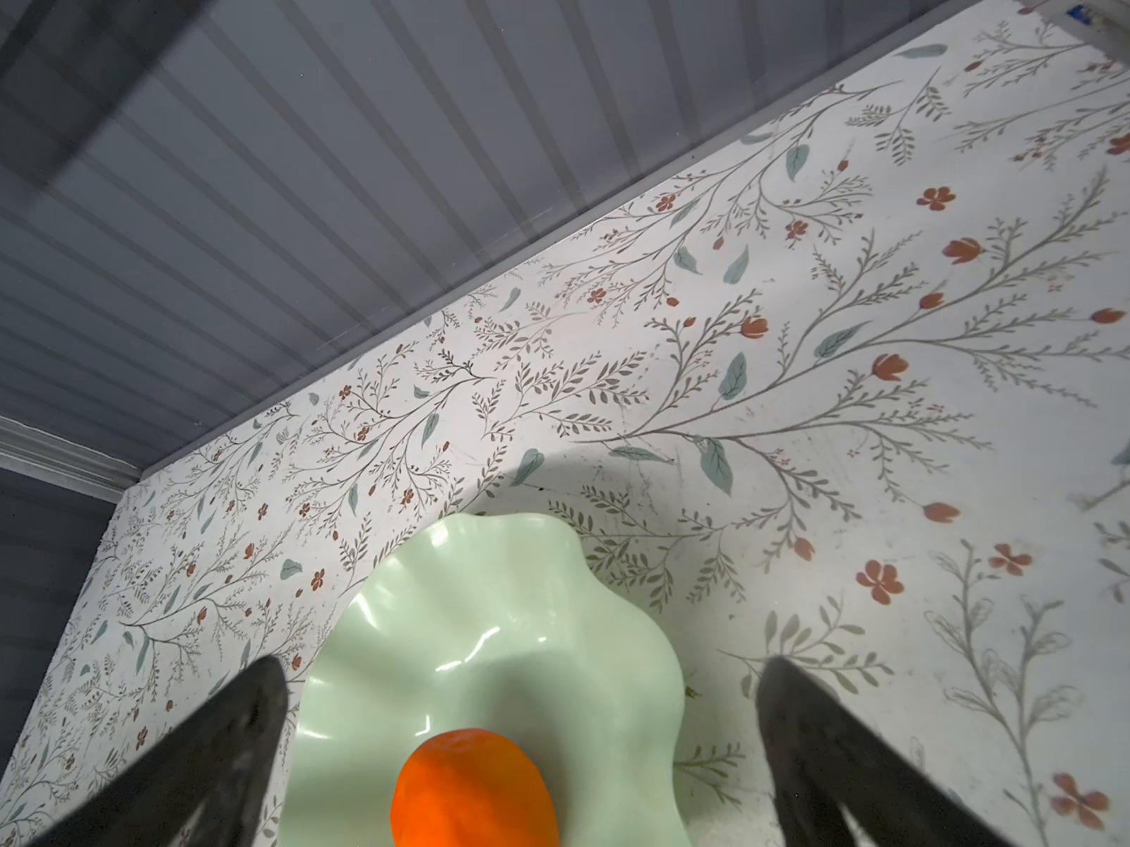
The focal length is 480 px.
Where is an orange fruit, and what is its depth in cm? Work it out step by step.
Position in the image: (470, 798)
Opposite edges: (396, 788), (546, 788)
Size in pixels = 546 − 396 = 150 px
Actual size ≈ 6.8 cm
Depth = focal length × actual size / size in pixels = 480 × 6.8 / 150 = 21.8 cm
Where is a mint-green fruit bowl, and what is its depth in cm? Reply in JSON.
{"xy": [484, 633], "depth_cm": 29.4}
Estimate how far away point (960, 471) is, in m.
0.215
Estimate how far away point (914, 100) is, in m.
0.310
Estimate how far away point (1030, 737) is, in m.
0.172
